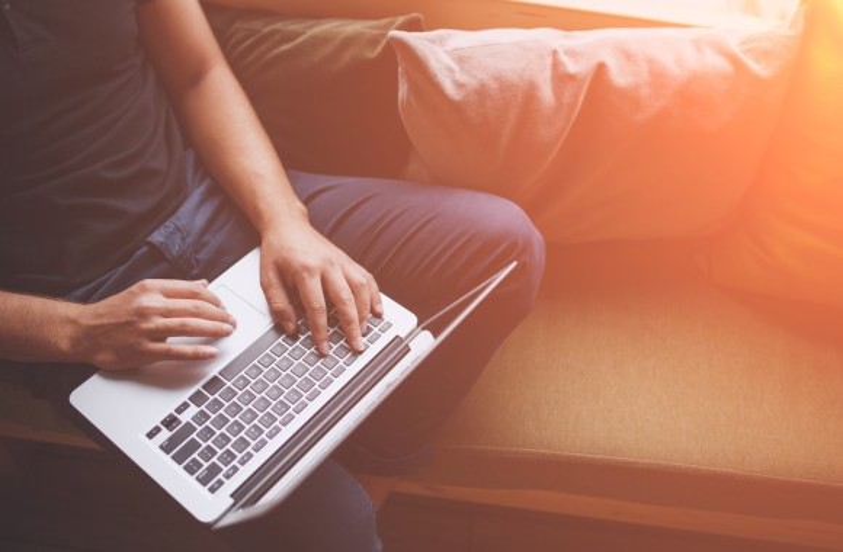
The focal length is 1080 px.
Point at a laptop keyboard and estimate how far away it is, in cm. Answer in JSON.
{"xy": [253, 403], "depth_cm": 106.0}
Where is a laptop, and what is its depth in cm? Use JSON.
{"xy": [257, 401], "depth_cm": 106.2}
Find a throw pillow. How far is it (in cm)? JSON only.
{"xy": [598, 122], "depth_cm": 118.9}
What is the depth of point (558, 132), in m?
1.184
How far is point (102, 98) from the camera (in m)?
1.149
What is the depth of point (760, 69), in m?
1.181
